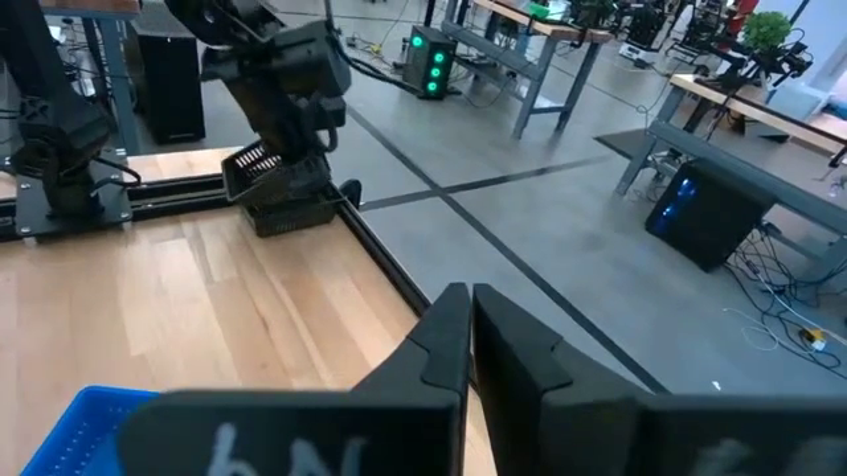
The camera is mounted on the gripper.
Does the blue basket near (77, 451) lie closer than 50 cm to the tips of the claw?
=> yes
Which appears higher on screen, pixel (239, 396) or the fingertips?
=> the fingertips
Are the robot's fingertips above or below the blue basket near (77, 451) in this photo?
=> above
